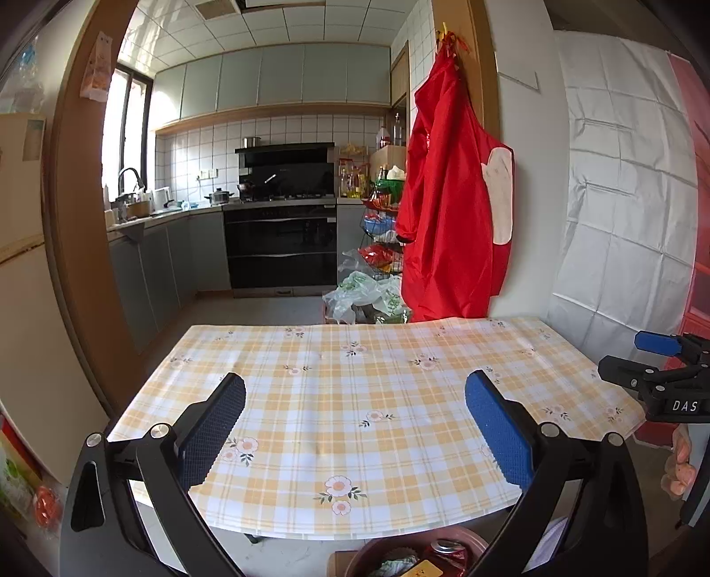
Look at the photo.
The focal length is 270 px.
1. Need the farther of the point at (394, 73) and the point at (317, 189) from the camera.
The point at (317, 189).
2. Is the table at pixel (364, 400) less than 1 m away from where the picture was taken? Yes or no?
Yes.
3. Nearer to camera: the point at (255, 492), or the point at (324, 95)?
The point at (255, 492).
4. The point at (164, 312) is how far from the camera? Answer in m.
1.54 m.
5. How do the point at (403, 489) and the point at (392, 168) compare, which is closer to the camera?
The point at (403, 489).
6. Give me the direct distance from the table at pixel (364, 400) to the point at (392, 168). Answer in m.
1.28 m.
